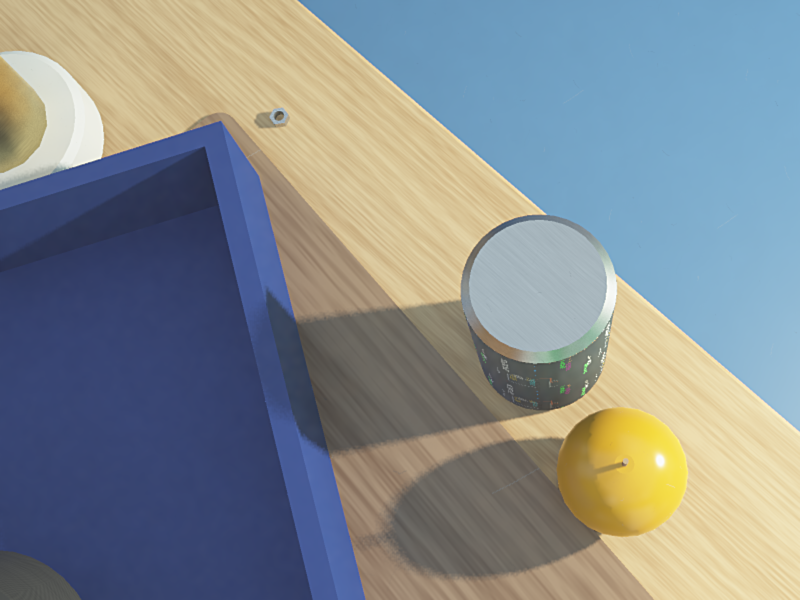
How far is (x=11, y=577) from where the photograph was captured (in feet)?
1.639

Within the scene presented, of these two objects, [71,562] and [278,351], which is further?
[71,562]

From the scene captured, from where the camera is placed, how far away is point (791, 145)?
126.2 cm

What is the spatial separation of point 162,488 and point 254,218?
151 millimetres

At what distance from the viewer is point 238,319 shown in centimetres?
61.4

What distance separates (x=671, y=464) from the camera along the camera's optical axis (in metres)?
0.517

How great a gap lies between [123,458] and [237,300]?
0.104 metres

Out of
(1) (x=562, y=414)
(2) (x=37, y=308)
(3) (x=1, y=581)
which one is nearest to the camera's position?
(3) (x=1, y=581)

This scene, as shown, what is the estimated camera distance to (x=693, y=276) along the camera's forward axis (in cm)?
123.8

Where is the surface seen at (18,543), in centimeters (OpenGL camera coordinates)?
(-20.2, -12.9, -59.8)

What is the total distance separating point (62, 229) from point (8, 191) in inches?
1.75

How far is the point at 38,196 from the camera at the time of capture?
0.570m

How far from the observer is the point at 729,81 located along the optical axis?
1293mm

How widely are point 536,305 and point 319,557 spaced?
0.149m

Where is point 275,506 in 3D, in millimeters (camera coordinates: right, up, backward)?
(-64, -107, -584)

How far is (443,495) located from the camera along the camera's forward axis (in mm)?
577

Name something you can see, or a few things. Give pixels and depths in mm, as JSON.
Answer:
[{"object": "can", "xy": [540, 309], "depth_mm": 473}]

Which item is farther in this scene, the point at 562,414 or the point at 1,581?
the point at 562,414
